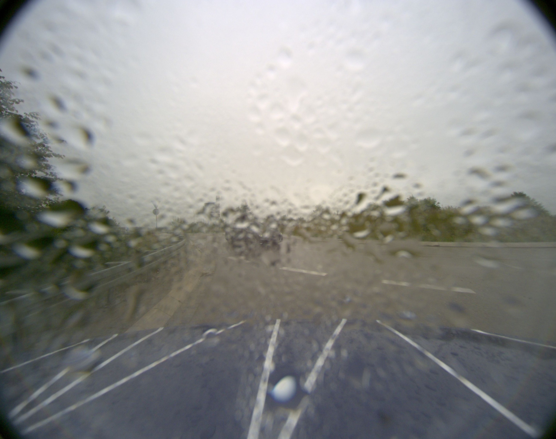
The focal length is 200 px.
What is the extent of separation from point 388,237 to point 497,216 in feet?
28.4

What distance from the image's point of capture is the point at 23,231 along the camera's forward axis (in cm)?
559

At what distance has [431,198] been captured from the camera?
59.7ft

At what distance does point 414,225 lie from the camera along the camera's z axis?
1321cm

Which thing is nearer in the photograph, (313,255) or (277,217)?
(313,255)

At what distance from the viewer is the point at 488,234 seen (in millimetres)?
10761

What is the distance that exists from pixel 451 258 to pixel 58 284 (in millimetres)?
13588

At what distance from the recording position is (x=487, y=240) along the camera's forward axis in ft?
30.7

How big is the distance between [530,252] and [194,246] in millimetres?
16361

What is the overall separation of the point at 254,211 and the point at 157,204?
86.8 ft

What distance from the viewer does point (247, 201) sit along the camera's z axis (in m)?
42.8

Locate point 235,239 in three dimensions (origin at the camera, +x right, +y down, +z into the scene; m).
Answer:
(-2.68, 1.08, 12.13)

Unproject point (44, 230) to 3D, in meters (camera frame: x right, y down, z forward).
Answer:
(-8.08, 0.30, 6.73)

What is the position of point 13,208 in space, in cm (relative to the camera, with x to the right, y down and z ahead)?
(-722, -35, 531)

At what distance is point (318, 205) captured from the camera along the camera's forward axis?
51483mm

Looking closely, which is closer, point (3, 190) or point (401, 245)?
point (3, 190)

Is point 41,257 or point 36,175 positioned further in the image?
point 41,257

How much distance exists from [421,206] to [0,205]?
2452 centimetres

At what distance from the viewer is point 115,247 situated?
979 centimetres

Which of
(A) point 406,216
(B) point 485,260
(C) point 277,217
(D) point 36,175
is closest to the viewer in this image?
(D) point 36,175

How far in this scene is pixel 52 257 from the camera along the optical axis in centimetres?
657

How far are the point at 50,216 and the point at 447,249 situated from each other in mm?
15043

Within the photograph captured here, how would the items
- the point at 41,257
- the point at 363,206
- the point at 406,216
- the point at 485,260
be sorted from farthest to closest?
1. the point at 363,206
2. the point at 406,216
3. the point at 485,260
4. the point at 41,257
